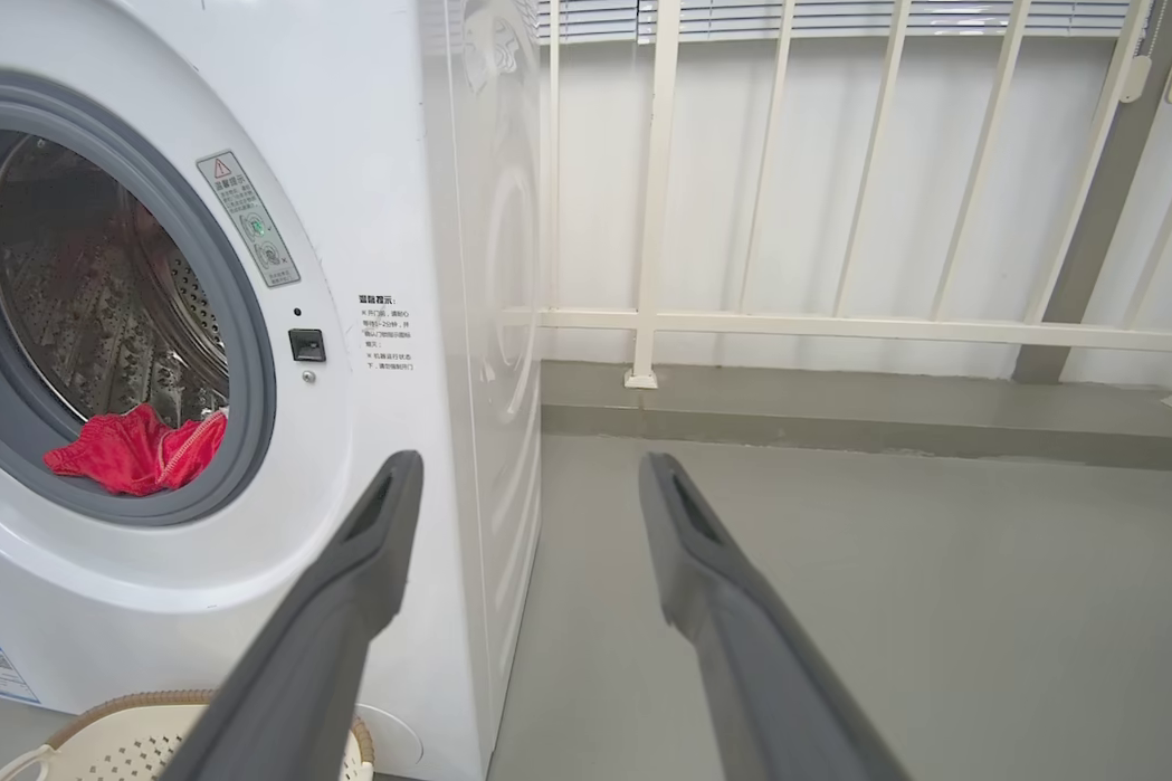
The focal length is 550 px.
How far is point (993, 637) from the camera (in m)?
0.699
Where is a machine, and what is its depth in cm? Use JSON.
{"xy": [169, 198], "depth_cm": 33.1}
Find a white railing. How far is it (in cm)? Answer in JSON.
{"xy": [650, 318], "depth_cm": 126.0}
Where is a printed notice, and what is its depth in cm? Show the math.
Location: (387, 332)
Opposite edges: (383, 295), (390, 370)
Size in pixels = √((390 - 383)² + (370 - 295)²) = 75 px
Actual size ≈ 4.5 cm
Distance = focal length × actual size / size in pixels = 550 × 4.5 / 75 = 33.0 cm
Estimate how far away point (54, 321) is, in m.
0.640
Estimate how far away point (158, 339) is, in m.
0.774
